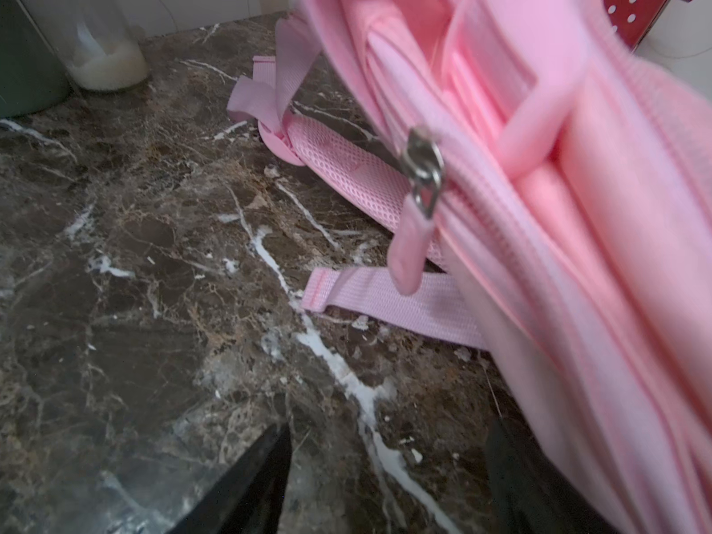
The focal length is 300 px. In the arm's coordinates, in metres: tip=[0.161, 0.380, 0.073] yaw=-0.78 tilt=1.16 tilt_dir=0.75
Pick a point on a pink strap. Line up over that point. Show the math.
Pink strap: pixel (423, 319)
Going straight down, the gripper lands at: (379, 468)
Offset right in the image ≈ 0.024 m
Offset up in the image ≈ 0.070 m
Image right, in the arm's axes = (cos(yaw), sin(yaw)) = (cos(-0.78), sin(-0.78)) = (0.711, -0.703)
Image up, in the arm's axes = (-sin(yaw), cos(yaw)) = (0.703, 0.711)
Move = offset right × image right + offset up × image up = 0.024 × (0.711, -0.703) + 0.070 × (0.703, 0.711) = (0.066, 0.033) m
New position = tip + move = (0.161, 0.380) + (0.066, 0.033) = (0.227, 0.413) m
Length of the move = √(0.066² + 0.033²) = 0.074 m
Lined up already (within 0.02 m)? 0.074 ≥ 0.02, so no
